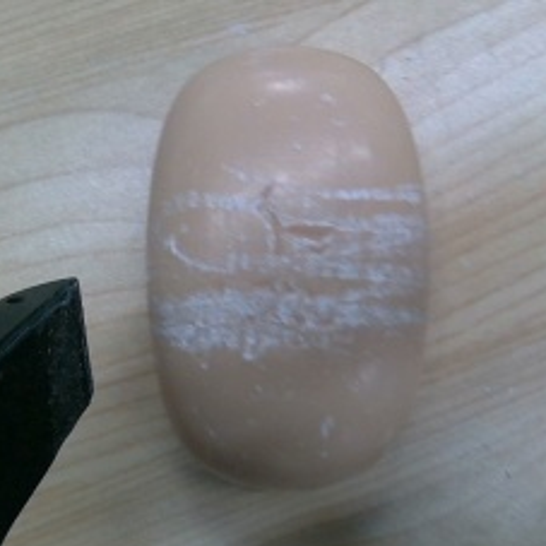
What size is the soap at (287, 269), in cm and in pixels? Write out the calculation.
Real span ≈ 9.0 cm
Opposite edges: (287, 49), (287, 487)
Span in pixels = 487 - 49 = 438 px
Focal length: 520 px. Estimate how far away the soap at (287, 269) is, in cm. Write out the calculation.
Distance = focal length * real span / span in pixels = 520 * 9.0 / 438 = 10.7 cm
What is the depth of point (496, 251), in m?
0.126
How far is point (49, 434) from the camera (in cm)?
7.9
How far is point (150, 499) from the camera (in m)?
0.127
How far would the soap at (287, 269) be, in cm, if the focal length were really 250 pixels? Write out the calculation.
Distance = focal length * real span / span in pixels = 250 * 9.0 / 438 = 5.1 cm
